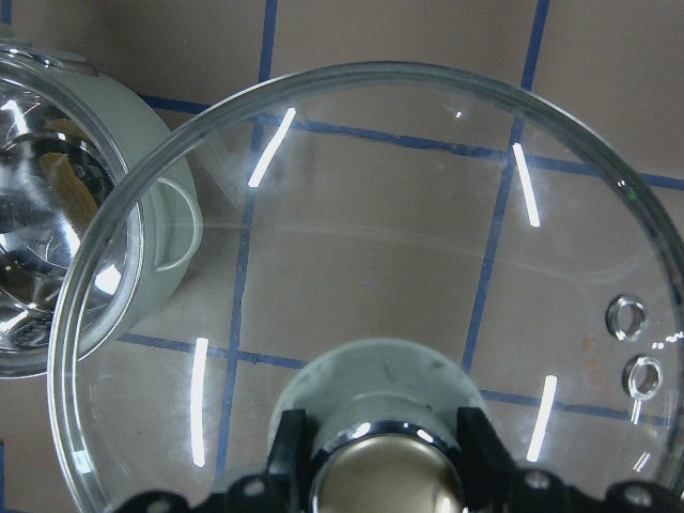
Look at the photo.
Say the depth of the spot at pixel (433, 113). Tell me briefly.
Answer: 17.8 inches.
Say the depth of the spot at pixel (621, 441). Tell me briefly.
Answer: 17.8 inches.
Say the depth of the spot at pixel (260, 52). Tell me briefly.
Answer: 17.6 inches.
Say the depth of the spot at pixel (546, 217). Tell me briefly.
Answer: 18.1 inches.
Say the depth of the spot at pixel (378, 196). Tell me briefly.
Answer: 18.5 inches.
